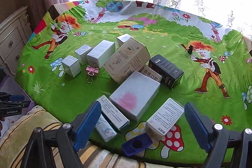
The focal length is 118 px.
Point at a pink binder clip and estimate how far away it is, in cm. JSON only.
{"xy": [92, 70], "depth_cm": 27.3}
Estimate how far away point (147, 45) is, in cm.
39.3
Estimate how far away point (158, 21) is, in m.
0.525
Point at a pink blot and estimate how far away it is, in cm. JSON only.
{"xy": [128, 101], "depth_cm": 21.2}
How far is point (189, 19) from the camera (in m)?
0.529
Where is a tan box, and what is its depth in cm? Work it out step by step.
Position in the image: (126, 59)
Opposite edges: (109, 75), (144, 45)
Size in the image = √((144 − 109)² + (75 − 45)²) = 46 px
True size ≈ 9.6 cm
Distance = focal length × true size / size in the image = 118 × 9.6 / 46 = 24.6 cm
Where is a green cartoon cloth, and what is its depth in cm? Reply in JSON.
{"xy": [179, 42], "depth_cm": 42.8}
